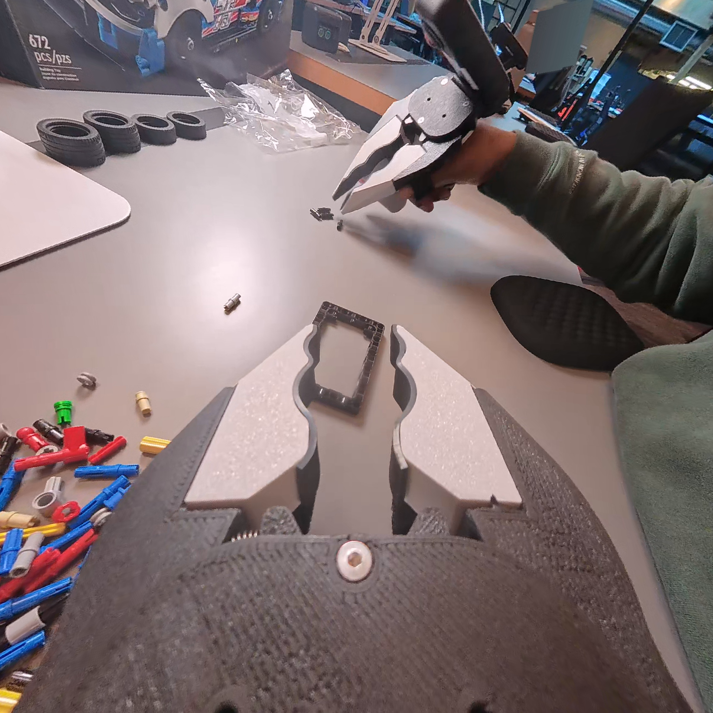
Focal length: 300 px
<question>I'm checking: the spot at (x=482, y=44) further than 47cm from the camera? Reply YES or NO.</question>
<answer>NO</answer>
<question>Estimate, in the real 3D scene, the distance from the spot at (x=482, y=44) to the spot at (x=32, y=95). In cm, please. Roughly is fine.</question>
<answer>~47cm</answer>
<question>For this image, determine the depth of the spot at (x=353, y=241). In cm, please. Roughly is fine.</question>
<answer>~34cm</answer>
<question>Determine whether the spot at (x=368, y=9) or the spot at (x=257, y=219) is closer to the camera.</question>
<answer>The spot at (x=257, y=219)</answer>
<question>Along the camera's depth axis, how much farther is the spot at (x=156, y=94) than the spot at (x=32, y=95) (cm)? Roughly is fine.</question>
<answer>~9cm</answer>
<question>How far apart are the spot at (x=59, y=660) and the spot at (x=257, y=219) in real space, point to point (cm)? Roughly is fine.</question>
<answer>~33cm</answer>
